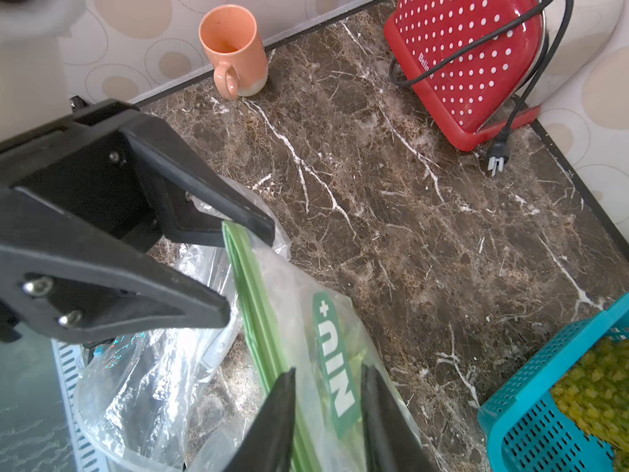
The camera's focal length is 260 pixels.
end effector tip to the turquoise perforated plastic basket located at x=535, y=441 distance: 43 centimetres
the green zip strip located at x=259, y=318 L/R of the jaws: Left
the green zip strip located at x=259, y=318 along-axis offset from the jaw tips: 2 centimetres
